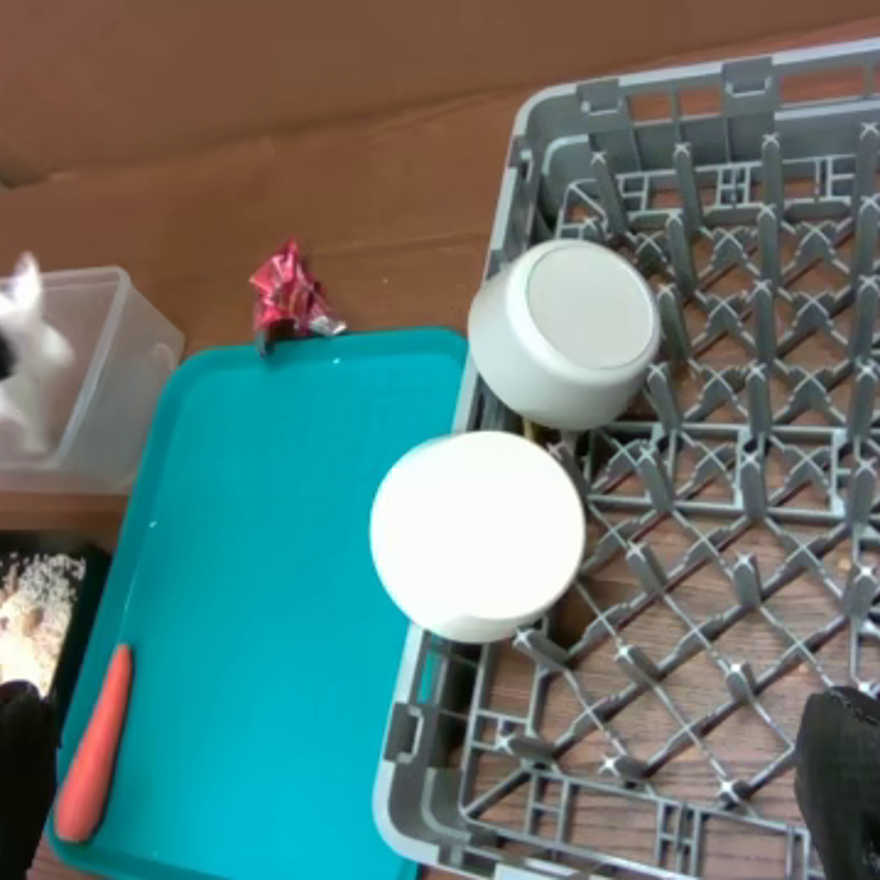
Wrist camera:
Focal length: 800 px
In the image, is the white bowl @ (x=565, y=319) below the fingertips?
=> no
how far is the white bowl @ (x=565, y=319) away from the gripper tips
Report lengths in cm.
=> approximately 37.7 cm
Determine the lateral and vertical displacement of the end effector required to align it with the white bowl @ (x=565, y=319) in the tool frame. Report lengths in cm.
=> 7.7 cm to the right, 5.6 cm down
